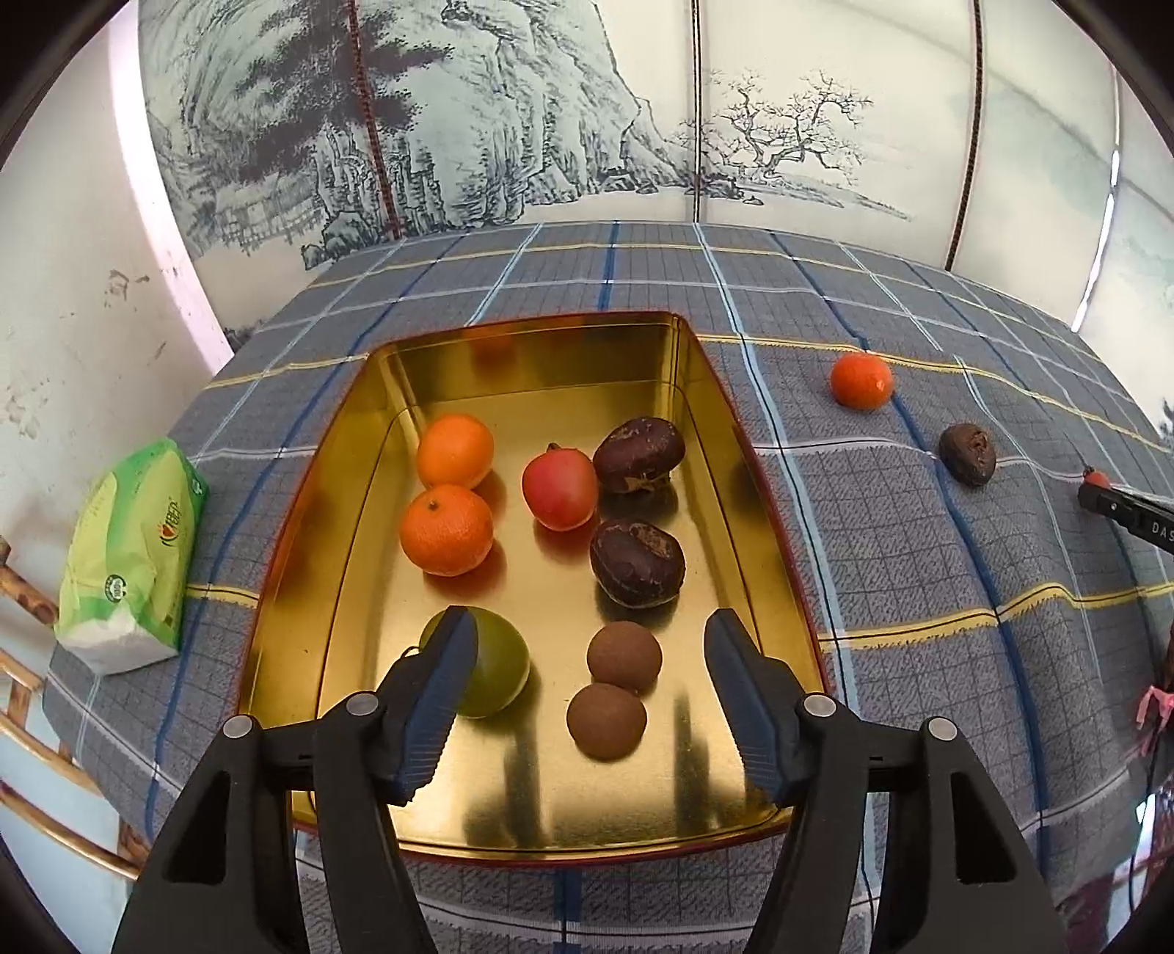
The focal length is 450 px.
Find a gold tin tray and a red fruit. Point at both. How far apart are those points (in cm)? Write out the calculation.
Gold tin tray: pixel (344, 601), depth ≈ 17.8 cm
Red fruit: pixel (560, 488), depth ≈ 18.1 cm
Difference across the image ≈ 11.0 cm
Depth difference = 18.1 - 17.8 = 0.3 cm
Straight-line distance = √(difference across the image² + depth difference²) = √(11.0² + 0.3²) = 11.0 cm
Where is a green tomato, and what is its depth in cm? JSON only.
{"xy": [499, 677], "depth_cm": 13.2}
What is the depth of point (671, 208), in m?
0.602
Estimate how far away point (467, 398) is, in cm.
26.3
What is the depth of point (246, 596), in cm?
17.8
